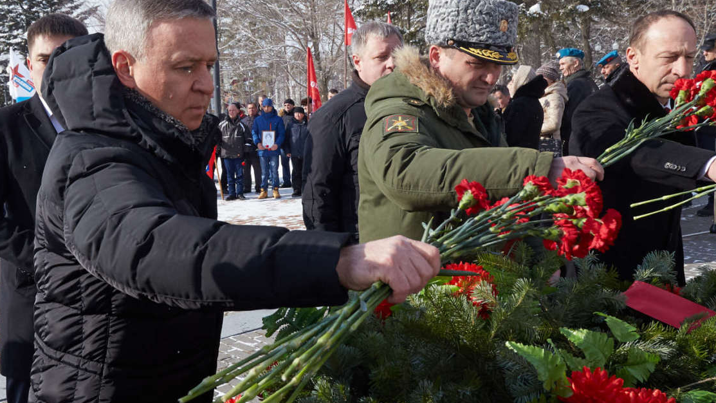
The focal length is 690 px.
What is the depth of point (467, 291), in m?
1.856
